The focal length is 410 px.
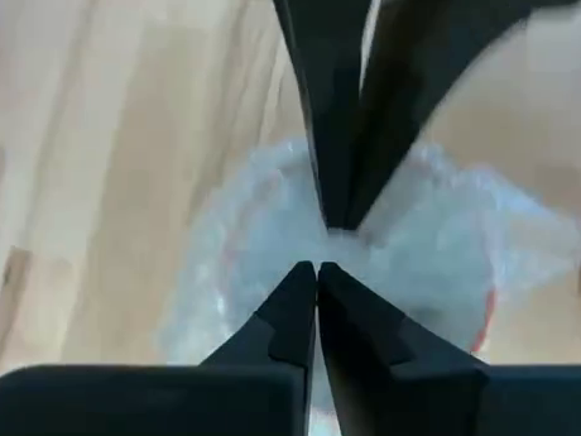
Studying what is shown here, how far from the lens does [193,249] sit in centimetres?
22.4

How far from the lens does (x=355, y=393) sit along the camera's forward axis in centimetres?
7.2

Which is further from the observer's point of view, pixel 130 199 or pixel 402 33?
pixel 130 199

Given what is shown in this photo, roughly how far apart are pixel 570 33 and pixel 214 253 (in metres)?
0.236

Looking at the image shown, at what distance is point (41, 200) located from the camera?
0.762ft

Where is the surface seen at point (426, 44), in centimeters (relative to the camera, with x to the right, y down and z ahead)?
(2.8, -3.6, 8.4)

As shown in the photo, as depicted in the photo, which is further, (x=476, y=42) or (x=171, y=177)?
(x=171, y=177)

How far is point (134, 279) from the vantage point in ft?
0.734

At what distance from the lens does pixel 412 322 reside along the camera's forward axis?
7.2 cm

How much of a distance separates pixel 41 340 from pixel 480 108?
0.900 ft

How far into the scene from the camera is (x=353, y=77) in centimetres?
9.3

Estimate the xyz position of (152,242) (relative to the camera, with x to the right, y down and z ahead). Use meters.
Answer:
(-0.077, 0.013, 0.226)

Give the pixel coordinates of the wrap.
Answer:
[264,242]

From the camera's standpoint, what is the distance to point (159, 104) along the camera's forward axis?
0.236 m

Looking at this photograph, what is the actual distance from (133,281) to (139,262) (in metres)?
0.011

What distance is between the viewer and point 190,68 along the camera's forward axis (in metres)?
0.238

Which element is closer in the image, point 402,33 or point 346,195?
point 402,33

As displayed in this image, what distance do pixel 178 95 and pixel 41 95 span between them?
0.275 ft
